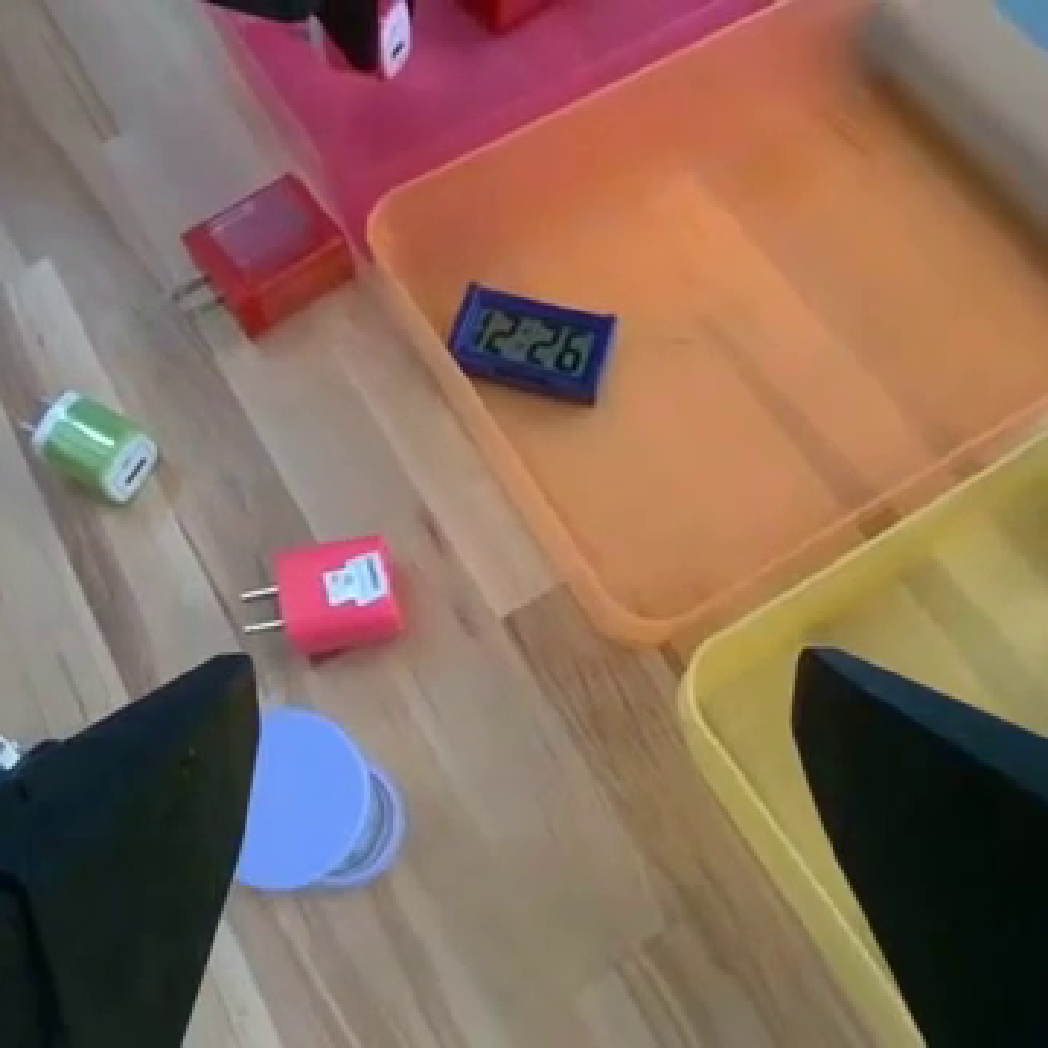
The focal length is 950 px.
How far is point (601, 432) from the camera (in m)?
0.374
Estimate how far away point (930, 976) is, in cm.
8.2
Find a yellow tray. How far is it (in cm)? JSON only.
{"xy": [970, 601], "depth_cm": 34.0}
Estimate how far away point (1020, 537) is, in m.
0.347
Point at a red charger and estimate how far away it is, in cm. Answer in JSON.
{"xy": [336, 598], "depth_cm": 32.0}
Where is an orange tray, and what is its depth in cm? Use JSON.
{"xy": [886, 245], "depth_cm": 39.7}
